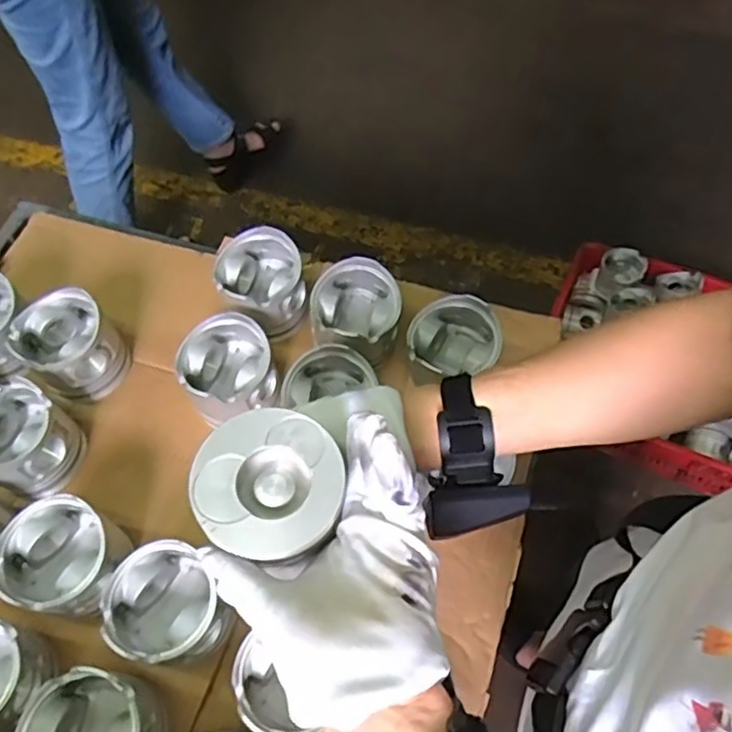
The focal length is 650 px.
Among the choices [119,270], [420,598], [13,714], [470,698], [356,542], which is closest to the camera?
[420,598]

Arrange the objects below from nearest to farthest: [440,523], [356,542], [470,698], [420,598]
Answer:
[420,598] < [356,542] < [440,523] < [470,698]

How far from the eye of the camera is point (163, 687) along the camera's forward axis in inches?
21.92

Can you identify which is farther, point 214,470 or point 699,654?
point 214,470

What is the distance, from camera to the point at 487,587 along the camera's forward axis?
60.0cm

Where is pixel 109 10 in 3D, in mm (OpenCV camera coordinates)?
(-492, -682, 1238)

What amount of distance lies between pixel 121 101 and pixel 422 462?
1.110 meters

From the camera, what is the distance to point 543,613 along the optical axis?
1.117 metres

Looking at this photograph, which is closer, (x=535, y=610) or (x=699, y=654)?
(x=699, y=654)

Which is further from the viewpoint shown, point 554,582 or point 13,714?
point 554,582

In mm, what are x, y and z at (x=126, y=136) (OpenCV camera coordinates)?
(-471, -451, 1270)

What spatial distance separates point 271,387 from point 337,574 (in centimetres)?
32.5

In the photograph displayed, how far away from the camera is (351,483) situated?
39.3cm

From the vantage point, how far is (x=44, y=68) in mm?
1097

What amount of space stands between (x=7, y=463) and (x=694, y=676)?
1.883ft

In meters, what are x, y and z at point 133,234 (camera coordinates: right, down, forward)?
(-0.301, -0.170, 0.838)

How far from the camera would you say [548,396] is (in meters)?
0.413

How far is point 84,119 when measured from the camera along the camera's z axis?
120.3cm

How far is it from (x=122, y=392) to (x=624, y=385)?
1.705 ft

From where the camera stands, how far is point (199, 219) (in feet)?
5.662

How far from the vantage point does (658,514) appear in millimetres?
389

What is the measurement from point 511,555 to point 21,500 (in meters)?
0.488

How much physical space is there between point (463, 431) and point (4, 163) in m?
1.936
